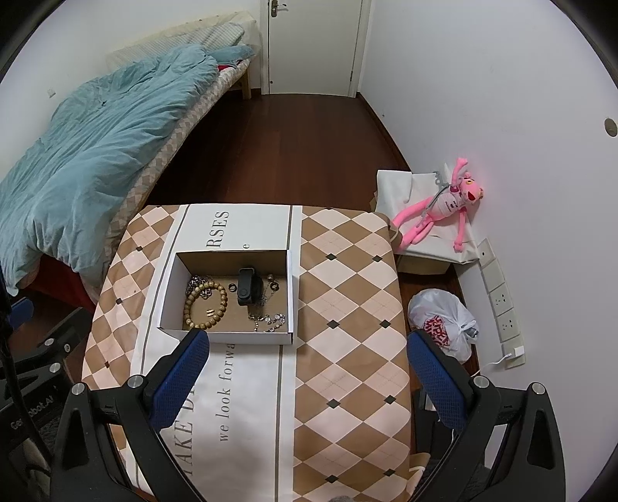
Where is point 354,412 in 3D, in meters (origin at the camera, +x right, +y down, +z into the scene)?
(0.066, 0.208, 0.281)

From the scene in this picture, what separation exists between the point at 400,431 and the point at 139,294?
1.590ft

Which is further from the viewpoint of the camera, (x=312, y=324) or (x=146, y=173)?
(x=146, y=173)

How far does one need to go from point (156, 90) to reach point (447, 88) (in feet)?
3.937

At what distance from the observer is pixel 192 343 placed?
9.2cm

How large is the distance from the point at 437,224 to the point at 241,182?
3.113 feet

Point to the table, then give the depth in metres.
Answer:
(347,347), 0.332 metres

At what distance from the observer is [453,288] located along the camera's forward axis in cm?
83.0

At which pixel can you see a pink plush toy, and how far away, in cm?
(443, 208), 73.8 cm

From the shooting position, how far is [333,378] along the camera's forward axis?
307mm

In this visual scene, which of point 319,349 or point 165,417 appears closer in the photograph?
point 165,417

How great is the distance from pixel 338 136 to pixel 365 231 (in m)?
1.301

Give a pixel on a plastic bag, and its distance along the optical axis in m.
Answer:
(440, 322), 0.631 m

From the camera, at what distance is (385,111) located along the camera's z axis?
4.562ft

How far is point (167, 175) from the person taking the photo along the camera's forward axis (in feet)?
3.875

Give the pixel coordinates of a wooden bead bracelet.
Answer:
[205, 304]

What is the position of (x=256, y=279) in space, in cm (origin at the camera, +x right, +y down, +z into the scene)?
(-7.3, 2.4, 34.1)

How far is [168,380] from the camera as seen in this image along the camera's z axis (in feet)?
0.225

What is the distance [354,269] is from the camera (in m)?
0.402

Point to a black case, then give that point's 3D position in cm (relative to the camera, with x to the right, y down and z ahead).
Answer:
(247, 285), at (-8.1, 3.1, 31.6)

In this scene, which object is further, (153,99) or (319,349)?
(153,99)

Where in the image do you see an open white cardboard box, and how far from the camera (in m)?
(166,293), 0.288 m

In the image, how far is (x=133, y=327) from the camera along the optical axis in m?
0.318
